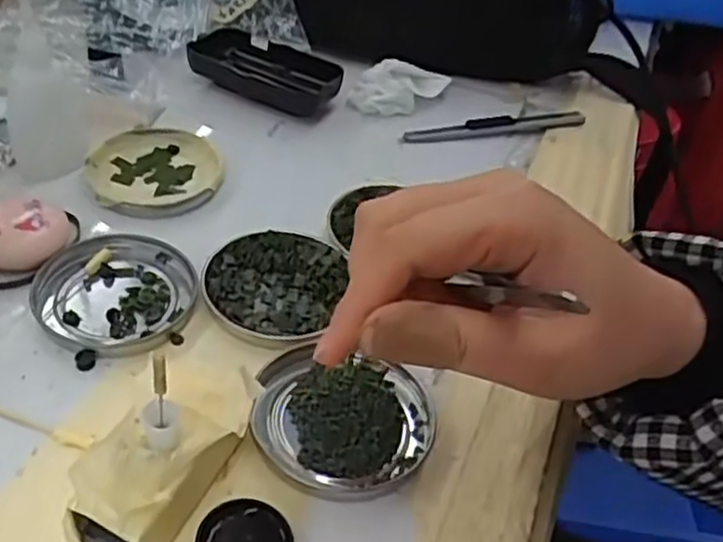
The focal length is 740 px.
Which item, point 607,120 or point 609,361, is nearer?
point 609,361

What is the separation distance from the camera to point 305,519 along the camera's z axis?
289 millimetres

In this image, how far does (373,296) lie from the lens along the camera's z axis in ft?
0.755

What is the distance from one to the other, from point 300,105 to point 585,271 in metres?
0.313

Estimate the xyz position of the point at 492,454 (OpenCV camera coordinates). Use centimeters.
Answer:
(5.5, 7.9, 32.3)

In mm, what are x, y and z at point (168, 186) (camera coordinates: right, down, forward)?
(-116, -51, 436)

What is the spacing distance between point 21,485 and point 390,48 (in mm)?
514

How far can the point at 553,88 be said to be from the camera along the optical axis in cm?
58.4

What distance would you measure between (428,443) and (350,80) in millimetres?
305

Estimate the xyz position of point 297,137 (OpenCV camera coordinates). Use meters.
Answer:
(-0.044, -0.090, 0.504)

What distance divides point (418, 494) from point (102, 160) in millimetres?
279

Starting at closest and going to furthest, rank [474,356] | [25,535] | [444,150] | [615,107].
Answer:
[474,356], [25,535], [444,150], [615,107]

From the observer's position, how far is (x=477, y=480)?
0.315 meters

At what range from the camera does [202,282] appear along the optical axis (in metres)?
0.369

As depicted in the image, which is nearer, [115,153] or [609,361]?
[609,361]

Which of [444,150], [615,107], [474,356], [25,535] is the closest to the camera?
[474,356]

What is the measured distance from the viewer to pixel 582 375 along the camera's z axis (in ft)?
0.822

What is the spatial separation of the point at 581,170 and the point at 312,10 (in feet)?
0.992

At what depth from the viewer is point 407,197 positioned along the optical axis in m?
0.246

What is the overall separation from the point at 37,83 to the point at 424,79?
0.899ft

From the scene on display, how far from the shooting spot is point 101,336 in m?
0.342

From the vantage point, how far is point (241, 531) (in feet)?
0.916

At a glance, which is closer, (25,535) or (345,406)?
(25,535)
